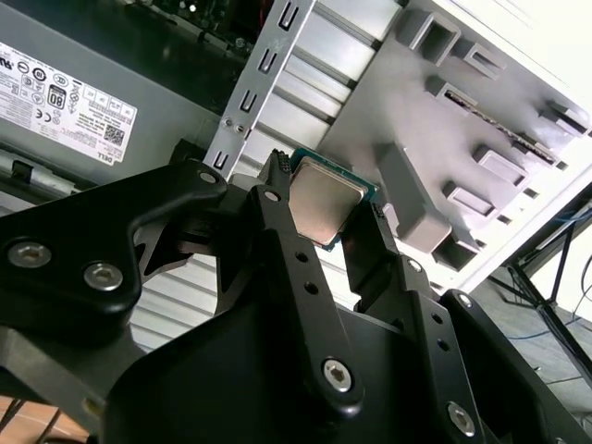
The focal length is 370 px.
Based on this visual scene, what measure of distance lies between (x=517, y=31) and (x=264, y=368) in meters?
0.374

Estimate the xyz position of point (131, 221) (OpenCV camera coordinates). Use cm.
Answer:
(-3.6, 0.0, 8.0)

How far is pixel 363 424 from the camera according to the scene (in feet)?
0.209

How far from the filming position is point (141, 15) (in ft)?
0.945

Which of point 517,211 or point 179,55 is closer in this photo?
point 179,55

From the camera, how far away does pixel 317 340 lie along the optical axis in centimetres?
6.8

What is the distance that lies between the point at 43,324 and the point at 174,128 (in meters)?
0.167

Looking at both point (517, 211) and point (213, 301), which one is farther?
point (213, 301)

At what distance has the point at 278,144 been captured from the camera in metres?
0.381

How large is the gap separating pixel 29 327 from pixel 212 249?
53 millimetres

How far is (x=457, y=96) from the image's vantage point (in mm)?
321

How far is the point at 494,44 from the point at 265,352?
1.170 feet

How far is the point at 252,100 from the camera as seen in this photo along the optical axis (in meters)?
0.186

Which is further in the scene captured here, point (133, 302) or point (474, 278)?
point (474, 278)

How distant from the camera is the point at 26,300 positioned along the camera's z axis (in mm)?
58

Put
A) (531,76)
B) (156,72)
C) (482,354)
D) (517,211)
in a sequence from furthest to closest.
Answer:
1. (517,211)
2. (531,76)
3. (156,72)
4. (482,354)

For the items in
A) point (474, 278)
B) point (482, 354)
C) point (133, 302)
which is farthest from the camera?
point (474, 278)

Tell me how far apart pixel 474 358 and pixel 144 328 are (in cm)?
53.1

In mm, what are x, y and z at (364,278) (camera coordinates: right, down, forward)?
(25, 21, 130)

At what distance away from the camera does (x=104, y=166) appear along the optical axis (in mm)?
224

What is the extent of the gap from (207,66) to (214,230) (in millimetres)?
203

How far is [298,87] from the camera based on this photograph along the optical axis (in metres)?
0.350

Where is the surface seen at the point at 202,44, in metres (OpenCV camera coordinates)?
(-0.079, -0.149, 0.309)
